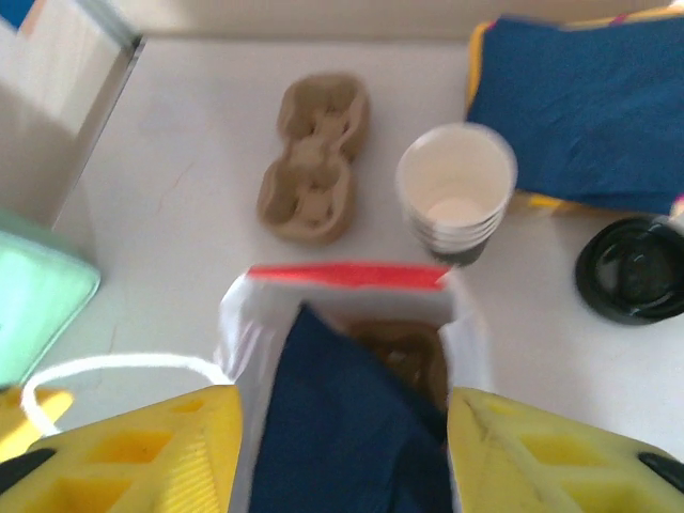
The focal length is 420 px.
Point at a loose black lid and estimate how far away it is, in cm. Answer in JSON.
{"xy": [633, 269], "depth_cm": 36.9}
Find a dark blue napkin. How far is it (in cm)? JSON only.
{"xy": [342, 428], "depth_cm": 29.2}
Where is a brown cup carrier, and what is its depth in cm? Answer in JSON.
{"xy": [412, 353], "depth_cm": 43.6}
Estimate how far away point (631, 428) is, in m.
0.372
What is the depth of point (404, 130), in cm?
53.5
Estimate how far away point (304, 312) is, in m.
0.306
